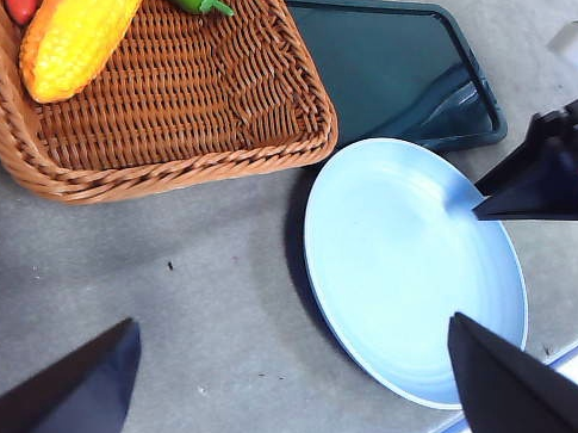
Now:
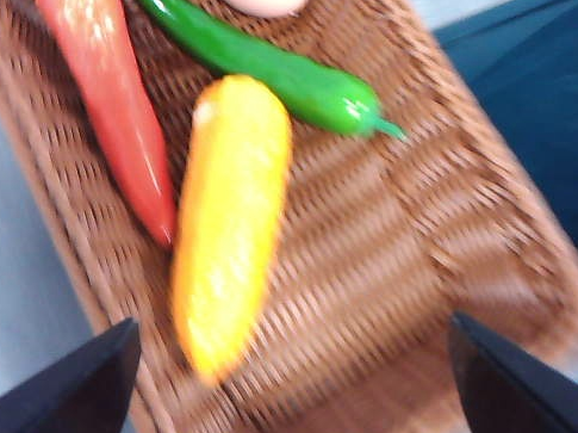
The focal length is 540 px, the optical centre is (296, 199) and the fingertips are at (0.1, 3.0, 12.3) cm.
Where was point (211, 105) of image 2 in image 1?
out of view
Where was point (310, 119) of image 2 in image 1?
out of view
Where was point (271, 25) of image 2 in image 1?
out of view
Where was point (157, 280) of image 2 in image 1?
[13, 43]
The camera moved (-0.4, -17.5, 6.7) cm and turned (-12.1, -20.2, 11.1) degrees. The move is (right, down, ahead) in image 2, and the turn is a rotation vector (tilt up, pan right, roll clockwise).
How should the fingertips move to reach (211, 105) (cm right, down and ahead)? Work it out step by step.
In image 1: out of view, so can't triangulate
Depth ≈ 26.2 cm
Right of the camera = (x - centre x) · depth / focal length = (211 - 296) · 26.2 / 540 = -4.1 cm
Down from the camera = (y - centre y) · depth / focal length = (105 - 199) · 26.2 / 540 = -4.6 cm
From the fingertips = (right, down, depth) - fingertips = (-4.1, -4.6, 26.2) - (0.1, 3.0, 12.3) = (-4.2, -7.6, 13.9) cm
Between the fingers? no
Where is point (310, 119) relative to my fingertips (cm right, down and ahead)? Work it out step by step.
In image 1: out of view, so can't triangulate
Depth ≈ 28.6 cm
Right of the camera = (x - centre x) · depth / focal length = (310 - 296) · 28.6 / 540 = 0.7 cm
Down from the camera = (y - centre y) · depth / focal length = (119 - 199) · 28.6 / 540 = -4.2 cm
From the fingertips = (right, down, depth) - fingertips = (0.7, -4.2, 28.6) - (0.1, 3.0, 12.3) = (0.6, -7.2, 16.3) cm
Between the fingers? no
